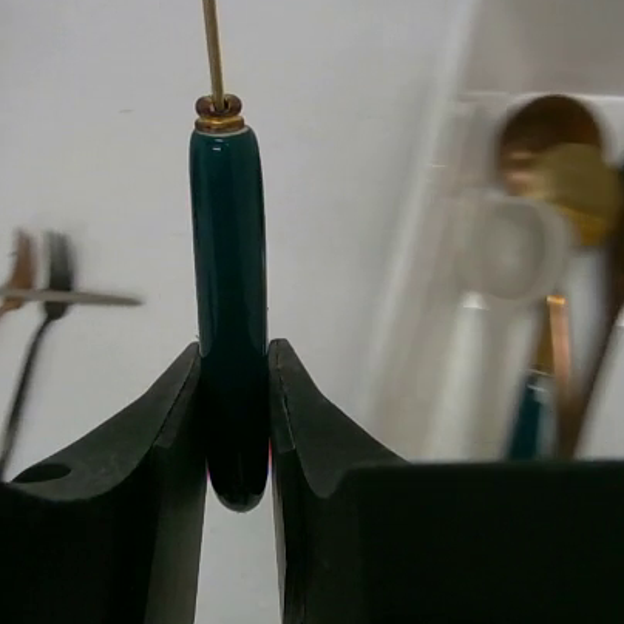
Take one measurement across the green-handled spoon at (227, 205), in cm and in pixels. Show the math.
Physical size ≈ 1.3 cm
Opposite edges: (192, 207), (263, 204)
Size in the image = √((263 − 192)² + (207 − 204)²) = 71 px
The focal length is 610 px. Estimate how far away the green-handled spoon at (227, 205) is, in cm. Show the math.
Depth = focal length × physical size ÷ size in the image = 610 × 1.3 ÷ 71 = 11.2 cm
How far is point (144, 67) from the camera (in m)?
0.432
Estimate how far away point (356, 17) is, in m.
0.361
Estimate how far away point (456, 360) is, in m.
0.294
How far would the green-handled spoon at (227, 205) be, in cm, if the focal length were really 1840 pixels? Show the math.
Depth = focal length × physical size ÷ size in the image = 1840 × 1.3 ÷ 71 = 33.7 cm
